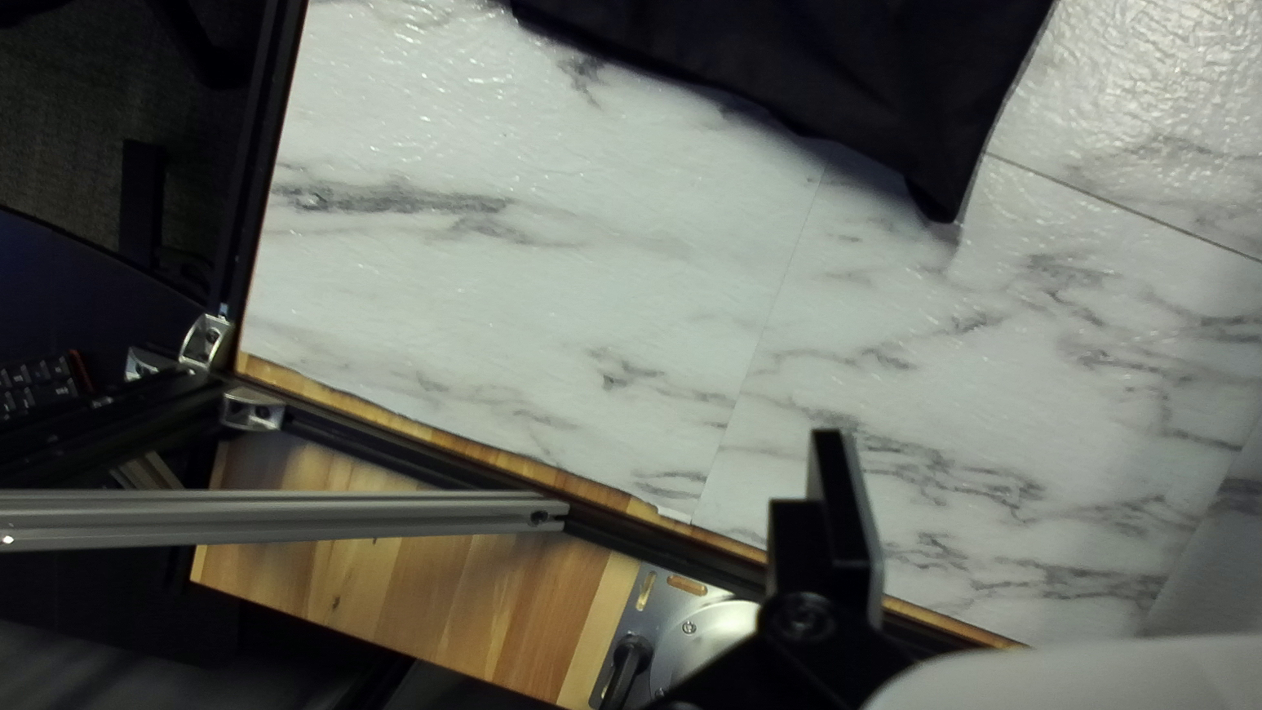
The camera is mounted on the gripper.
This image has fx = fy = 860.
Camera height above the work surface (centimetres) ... 52.8
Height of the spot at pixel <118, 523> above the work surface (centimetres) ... 19.4
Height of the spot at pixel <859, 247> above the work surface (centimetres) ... 0.0
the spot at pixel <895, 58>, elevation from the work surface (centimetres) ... 1.7
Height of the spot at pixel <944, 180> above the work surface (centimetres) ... 1.6
